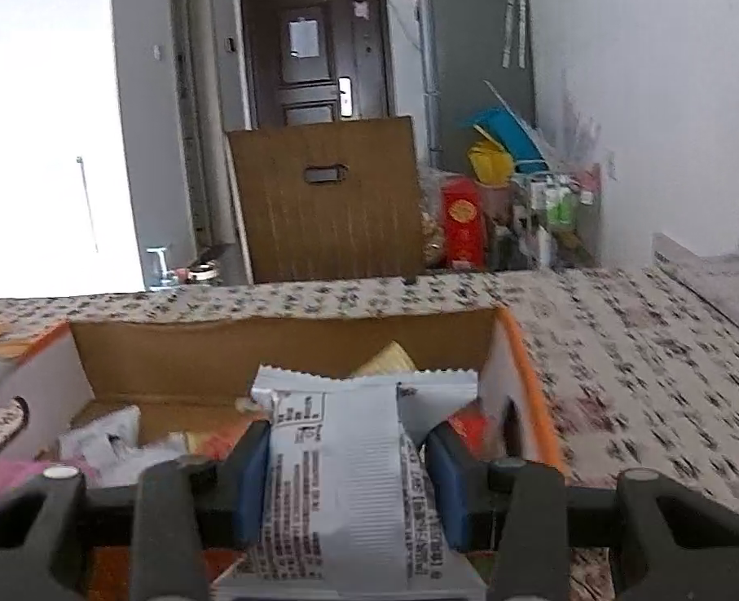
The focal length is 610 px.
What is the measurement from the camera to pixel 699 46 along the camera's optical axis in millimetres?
1102

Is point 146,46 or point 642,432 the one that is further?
point 146,46

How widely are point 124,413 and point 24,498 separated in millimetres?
341

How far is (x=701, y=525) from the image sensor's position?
0.238ft

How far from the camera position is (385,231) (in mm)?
1255

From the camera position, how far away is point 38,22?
242.5 cm

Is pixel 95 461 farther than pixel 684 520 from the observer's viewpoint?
Yes

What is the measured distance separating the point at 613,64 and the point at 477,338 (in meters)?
1.64

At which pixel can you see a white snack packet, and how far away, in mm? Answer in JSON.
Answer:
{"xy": [350, 479], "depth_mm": 108}

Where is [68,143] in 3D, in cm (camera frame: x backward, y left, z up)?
(-263.1, 146.6, 76.1)

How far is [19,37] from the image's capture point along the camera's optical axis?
96.28 inches

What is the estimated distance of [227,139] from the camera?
1181mm

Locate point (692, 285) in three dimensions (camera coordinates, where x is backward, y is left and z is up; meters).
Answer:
(-0.593, -0.350, 0.016)

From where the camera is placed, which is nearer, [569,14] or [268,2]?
[569,14]

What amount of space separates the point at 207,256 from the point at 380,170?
2.75 m

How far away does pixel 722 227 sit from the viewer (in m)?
1.11

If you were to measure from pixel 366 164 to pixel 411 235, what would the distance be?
0.575ft

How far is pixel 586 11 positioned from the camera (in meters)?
1.86
